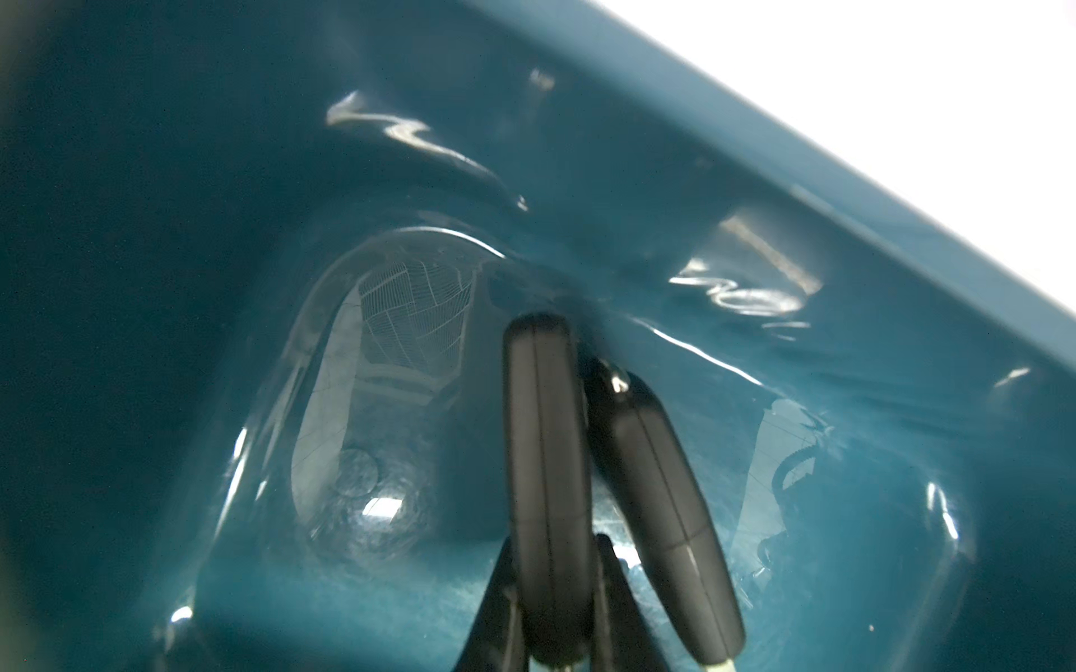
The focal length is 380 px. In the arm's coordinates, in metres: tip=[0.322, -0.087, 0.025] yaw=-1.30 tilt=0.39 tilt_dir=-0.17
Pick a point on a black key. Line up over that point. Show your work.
Black key: at (545, 466)
Going straight down, the gripper lands at: (556, 550)
Gap right in the picture ≈ -0.006 m
Gap up in the picture ≈ 0.033 m
Picture right, in the arm's axes = (cos(yaw), sin(yaw)) = (cos(-1.30), sin(-1.30)) = (0.267, -0.964)
Picture up, in the arm's axes = (-sin(yaw), cos(yaw)) = (0.964, 0.267)
Move = gap right × picture right + gap up × picture up = -0.006 × (0.267, -0.964) + 0.033 × (0.964, 0.267) = (0.030, 0.015) m
Target = tip + move = (0.322, -0.087) + (0.030, 0.015) = (0.352, -0.072) m
Length of the move = √(0.030² + 0.015²) = 0.034 m
Already lined up (within 0.02 m)? 0.034 ≥ 0.02, so no
